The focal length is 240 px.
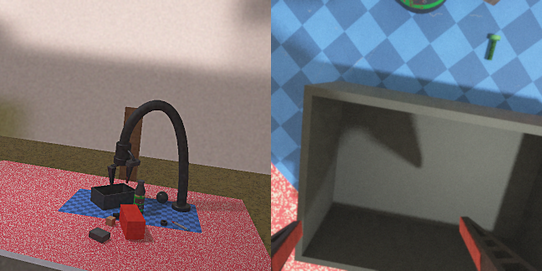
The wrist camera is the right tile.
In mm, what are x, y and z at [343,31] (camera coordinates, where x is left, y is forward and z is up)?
(50, 184, 82)

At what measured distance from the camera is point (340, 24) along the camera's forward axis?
183 millimetres

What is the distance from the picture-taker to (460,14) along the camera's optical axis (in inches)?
7.03

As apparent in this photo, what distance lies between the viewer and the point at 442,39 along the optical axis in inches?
7.22

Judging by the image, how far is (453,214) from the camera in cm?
21.9

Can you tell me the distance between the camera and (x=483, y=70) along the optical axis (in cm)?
18.8

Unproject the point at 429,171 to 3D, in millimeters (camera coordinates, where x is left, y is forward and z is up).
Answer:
(-20, 209, -32)

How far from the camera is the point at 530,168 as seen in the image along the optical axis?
8.06 inches

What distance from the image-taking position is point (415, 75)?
19.1 cm

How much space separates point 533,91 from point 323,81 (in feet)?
0.558

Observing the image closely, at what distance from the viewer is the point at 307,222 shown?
0.525 ft

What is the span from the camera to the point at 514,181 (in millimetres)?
208

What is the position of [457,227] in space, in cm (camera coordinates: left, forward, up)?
(-4.7, 22.2, -8.6)
